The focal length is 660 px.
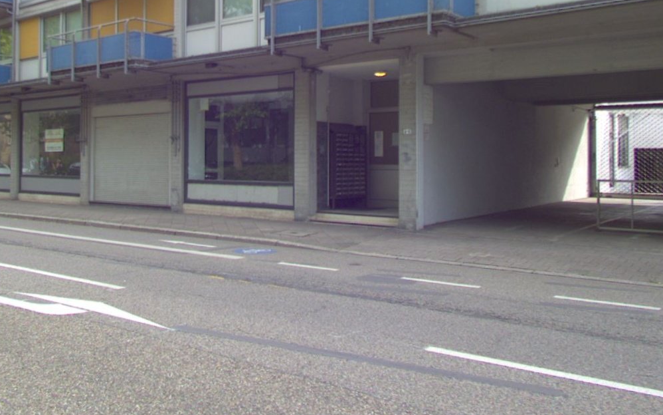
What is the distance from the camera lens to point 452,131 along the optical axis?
48.4 feet

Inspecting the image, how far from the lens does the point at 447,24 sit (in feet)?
37.3

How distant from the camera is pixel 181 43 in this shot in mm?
16624

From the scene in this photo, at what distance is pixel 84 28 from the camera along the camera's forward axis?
739 inches

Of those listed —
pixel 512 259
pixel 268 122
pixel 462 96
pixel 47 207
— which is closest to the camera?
pixel 512 259

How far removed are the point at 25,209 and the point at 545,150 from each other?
15399 mm

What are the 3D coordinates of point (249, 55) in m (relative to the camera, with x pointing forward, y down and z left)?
(14.12, -3.21, 1.78)

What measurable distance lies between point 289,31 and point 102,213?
313 inches

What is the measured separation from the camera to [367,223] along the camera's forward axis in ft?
46.7

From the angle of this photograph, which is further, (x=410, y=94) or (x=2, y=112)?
(x=2, y=112)

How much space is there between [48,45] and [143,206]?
16.9ft

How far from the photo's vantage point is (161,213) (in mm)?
17133

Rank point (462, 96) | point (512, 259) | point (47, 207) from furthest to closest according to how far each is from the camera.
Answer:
point (47, 207)
point (462, 96)
point (512, 259)

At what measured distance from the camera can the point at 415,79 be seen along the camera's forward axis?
43.1 ft

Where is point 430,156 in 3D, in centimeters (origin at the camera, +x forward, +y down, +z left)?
(1399, -103, -200)

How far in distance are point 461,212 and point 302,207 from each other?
11.6 feet

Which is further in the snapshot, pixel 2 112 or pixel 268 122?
pixel 268 122

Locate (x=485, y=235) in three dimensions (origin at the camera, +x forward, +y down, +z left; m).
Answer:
(12.79, 0.46, -2.78)

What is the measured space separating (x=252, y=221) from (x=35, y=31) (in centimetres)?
1121

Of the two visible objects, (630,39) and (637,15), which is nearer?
(637,15)

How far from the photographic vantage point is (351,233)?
1320cm

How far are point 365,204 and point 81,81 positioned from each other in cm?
821

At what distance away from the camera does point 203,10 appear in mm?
16305
